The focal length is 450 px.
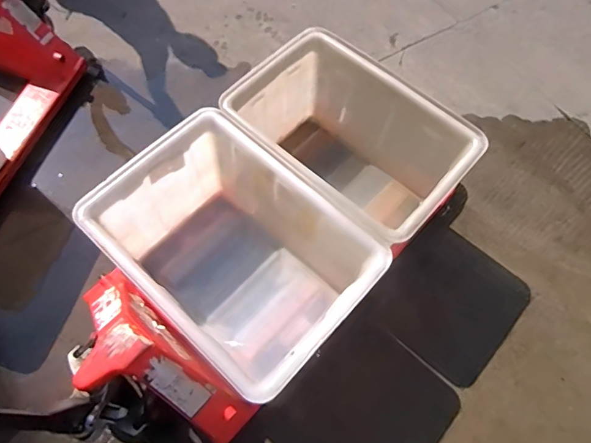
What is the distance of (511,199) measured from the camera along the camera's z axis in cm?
188.7

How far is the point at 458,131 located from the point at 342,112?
47.0 centimetres

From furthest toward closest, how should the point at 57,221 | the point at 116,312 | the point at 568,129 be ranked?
1. the point at 568,129
2. the point at 57,221
3. the point at 116,312

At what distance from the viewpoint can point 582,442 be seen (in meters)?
1.539

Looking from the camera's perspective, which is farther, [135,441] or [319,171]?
[319,171]

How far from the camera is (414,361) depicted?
62.99 inches

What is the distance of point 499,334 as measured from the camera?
5.448 feet

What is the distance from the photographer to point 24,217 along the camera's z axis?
172.4cm

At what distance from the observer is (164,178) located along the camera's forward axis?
139.8cm

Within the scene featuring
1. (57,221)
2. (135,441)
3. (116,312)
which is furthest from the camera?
(57,221)

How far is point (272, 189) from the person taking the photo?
1.394m

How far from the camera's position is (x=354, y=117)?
1704 mm

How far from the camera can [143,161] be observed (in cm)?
130.8

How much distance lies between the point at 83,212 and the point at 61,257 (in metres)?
0.632

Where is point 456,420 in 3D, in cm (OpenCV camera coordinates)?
(53.6, 66.3, 153.2)

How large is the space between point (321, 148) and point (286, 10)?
87.7cm

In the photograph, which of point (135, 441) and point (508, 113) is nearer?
point (135, 441)

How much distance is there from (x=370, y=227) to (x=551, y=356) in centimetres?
90.0

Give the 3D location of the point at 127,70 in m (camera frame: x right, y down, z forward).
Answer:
(-0.771, -0.692, 2.067)

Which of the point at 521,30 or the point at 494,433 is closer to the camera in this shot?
the point at 494,433

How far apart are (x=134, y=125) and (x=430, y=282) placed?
1.546m

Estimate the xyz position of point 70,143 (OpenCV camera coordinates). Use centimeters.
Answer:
(-91.2, -31.7, 182.0)

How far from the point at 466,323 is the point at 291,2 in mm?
1719
